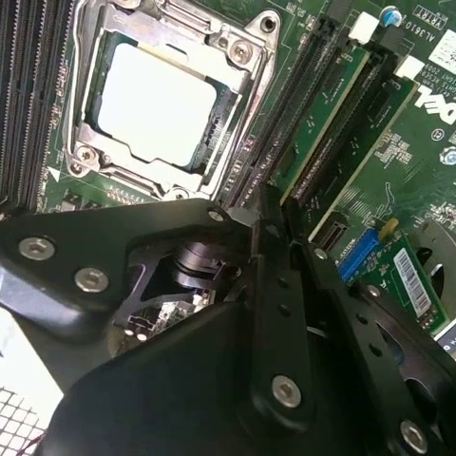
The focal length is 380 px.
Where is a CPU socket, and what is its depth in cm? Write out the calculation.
Location: (177, 78)
Opposite edges: (74, 85), (257, 110)
Apparent size = √((257 − 74)² + (110 − 85)²) = 185 px
Real size ≈ 7.7 cm
Depth = focal length × real size / apparent size = 380 × 7.7 / 185 = 15.8 cm
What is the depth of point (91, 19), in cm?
14.2
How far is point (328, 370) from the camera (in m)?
0.084
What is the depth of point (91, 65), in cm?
15.1
